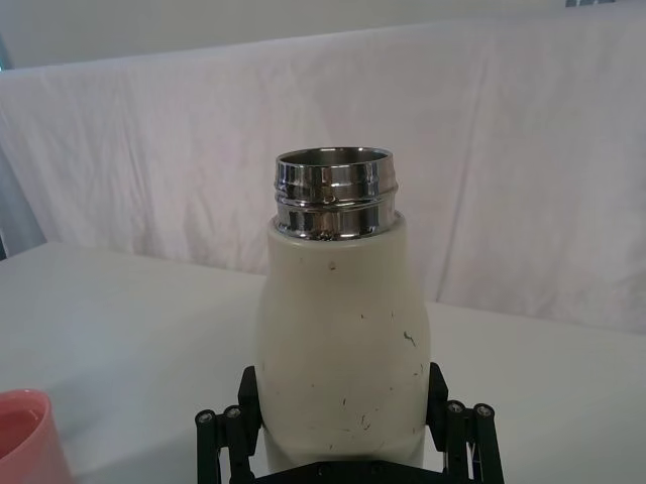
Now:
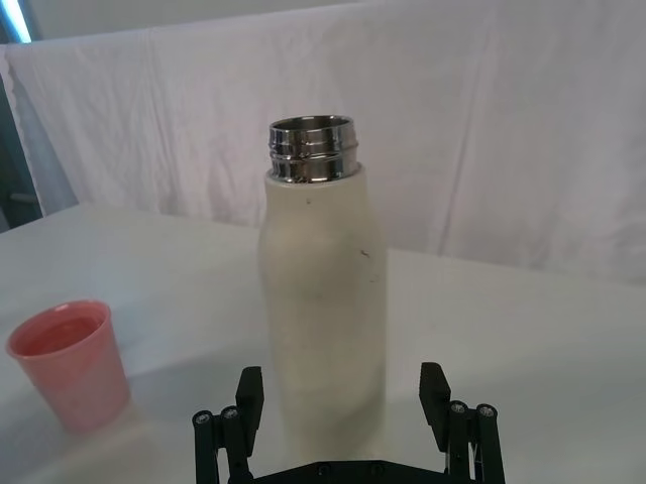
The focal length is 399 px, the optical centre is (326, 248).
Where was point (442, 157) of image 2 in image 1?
[440, 196]
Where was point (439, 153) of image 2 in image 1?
[436, 191]
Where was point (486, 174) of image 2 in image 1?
[487, 214]
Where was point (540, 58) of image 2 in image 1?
[544, 92]
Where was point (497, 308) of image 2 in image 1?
[510, 369]
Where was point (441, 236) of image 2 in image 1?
[440, 279]
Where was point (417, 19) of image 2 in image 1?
[410, 50]
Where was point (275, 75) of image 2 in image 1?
[256, 107]
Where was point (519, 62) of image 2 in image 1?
[521, 95]
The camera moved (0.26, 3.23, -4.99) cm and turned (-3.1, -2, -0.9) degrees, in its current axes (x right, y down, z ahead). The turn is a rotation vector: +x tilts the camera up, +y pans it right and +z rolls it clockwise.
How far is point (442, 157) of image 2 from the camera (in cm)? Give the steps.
Match in image 1: (440, 196)
Lens distortion: small
Without the rotation = (440, 196) rotated by (3.1, 2, 0.9) degrees = (457, 175)
Shift in y = 175 - 157 = 18 px
Pixels from centre = 175 - 248 = -73 px
Depth = (focal length * move down - pixels from centre * move ahead) / shift = (399 * 3.23 - (-73) * (-4.99)) / 18 = (1288.77 - 364.27) / 18 = 924.5 / 18 = 51.4 cm
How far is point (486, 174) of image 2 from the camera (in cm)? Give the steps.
Match in image 1: (487, 214)
Lens distortion: small
Without the rotation = (487, 214) rotated by (3.1, 2, 0.9) degrees = (505, 194)
Shift in y = 194 - 174 = 20 px
Pixels from centre = 194 - 248 = -54 px
Depth = (focal length * move down - pixels from centre * move ahead) / shift = (399 * 3.23 - (-54) * (-4.99)) / 20 = (1288.77 - 269.46) / 20 = 1019.31 / 20 = 51.0 cm
